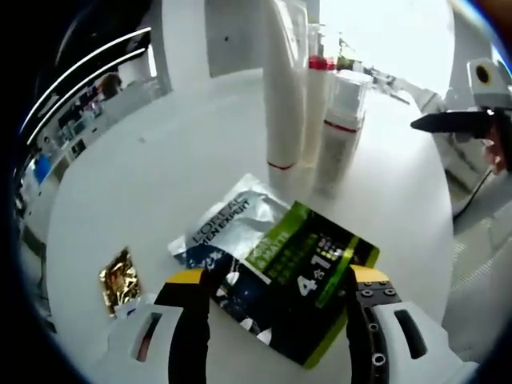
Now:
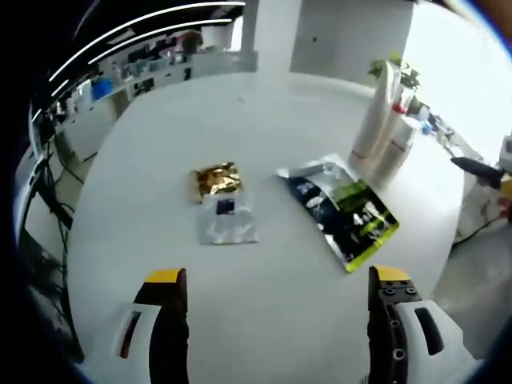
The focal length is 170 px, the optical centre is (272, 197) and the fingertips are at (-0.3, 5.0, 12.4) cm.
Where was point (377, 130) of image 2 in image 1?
[296, 112]
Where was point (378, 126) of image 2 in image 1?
[296, 105]
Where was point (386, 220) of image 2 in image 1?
[355, 255]
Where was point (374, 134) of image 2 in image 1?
[294, 119]
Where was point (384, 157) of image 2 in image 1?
[323, 150]
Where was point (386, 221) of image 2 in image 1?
[355, 257]
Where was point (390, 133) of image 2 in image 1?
[320, 109]
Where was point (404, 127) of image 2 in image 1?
[343, 90]
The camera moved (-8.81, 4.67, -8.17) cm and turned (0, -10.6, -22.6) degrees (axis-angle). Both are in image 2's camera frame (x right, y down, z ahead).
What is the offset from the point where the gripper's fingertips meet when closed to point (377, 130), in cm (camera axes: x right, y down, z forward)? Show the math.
In image 1: (296, 112)
Lens distortion: too large to triangulate
Depth ≈ 19.2 cm
Right of the camera ≈ 14.7 cm
Down from the camera ≈ -9.3 cm
Offset = (right, down, depth) − fingertips = (14.7, -9.3, 19.2) − (-0.3, 5.0, 12.4) = (15.0, -14.3, 6.8) cm
Would the fingertips close on that exact spot? no
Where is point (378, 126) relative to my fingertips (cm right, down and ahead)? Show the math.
In image 1: (296, 105)
Lens distortion: too large to triangulate
Depth ≈ 18.7 cm
Right of the camera ≈ 14.8 cm
Down from the camera ≈ -9.8 cm
Offset = (right, down, depth) − fingertips = (14.8, -9.8, 18.7) − (-0.3, 5.0, 12.4) = (15.1, -14.8, 6.3) cm
Would the fingertips close on that exact spot? no
